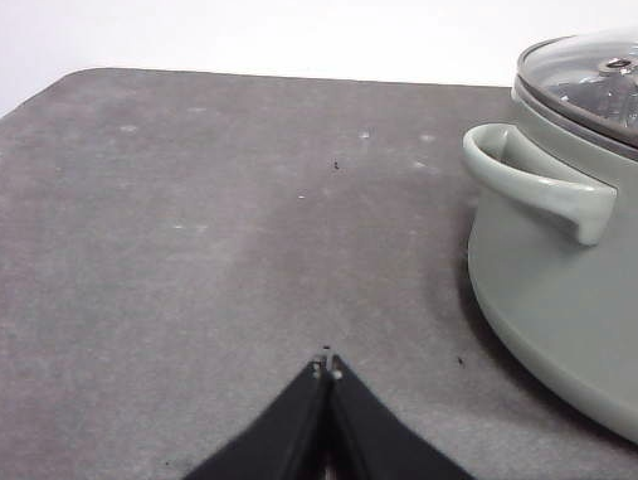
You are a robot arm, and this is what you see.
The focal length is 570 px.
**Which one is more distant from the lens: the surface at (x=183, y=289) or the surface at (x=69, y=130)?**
The surface at (x=69, y=130)

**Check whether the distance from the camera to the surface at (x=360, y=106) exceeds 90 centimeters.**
No

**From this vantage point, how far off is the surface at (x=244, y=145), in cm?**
About 55.4 centimeters

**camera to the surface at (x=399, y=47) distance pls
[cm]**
About 74.7 centimeters

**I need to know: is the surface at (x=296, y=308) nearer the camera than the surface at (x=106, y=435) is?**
No

